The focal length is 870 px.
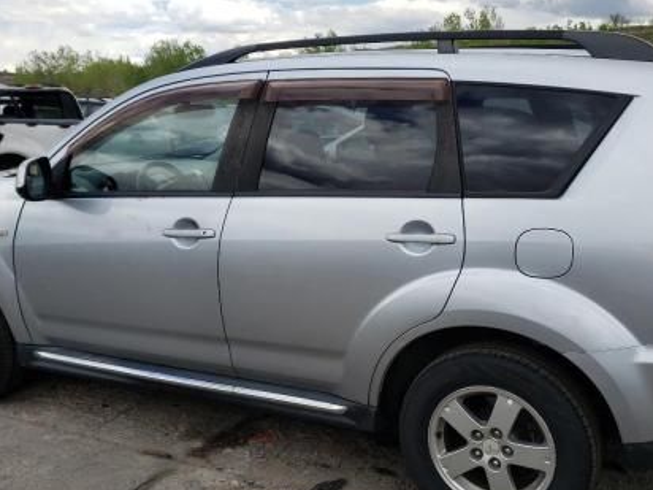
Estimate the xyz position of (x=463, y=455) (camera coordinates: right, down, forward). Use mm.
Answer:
(499, 767, 3143)

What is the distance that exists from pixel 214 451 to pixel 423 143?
1.75m

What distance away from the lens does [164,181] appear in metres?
3.88

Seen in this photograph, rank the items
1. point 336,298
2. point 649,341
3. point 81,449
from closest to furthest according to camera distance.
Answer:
point 649,341, point 336,298, point 81,449

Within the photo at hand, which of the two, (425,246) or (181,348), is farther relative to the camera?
(181,348)

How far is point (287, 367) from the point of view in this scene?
3515 millimetres

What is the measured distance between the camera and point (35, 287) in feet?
13.7

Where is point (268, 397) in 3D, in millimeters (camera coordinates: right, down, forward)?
(-238, 626, 3576)

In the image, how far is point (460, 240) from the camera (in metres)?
3.04

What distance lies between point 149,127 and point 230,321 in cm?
101

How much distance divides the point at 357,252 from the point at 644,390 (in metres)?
1.10

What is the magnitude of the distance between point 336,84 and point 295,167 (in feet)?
1.19

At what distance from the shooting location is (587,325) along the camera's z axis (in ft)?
9.28

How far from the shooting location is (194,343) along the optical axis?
3726mm

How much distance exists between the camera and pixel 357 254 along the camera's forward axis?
10.5 ft

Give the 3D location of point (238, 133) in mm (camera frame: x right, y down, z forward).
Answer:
(-364, -459, 3646)

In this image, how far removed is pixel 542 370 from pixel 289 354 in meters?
1.04

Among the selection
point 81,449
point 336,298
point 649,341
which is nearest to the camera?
point 649,341

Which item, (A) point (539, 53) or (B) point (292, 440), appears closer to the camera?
(A) point (539, 53)

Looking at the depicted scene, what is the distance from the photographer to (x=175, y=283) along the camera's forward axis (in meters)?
3.68

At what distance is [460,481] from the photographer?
10.5 feet

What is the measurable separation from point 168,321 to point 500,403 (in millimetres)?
1500

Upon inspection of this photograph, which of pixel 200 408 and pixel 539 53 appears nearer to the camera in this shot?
pixel 539 53
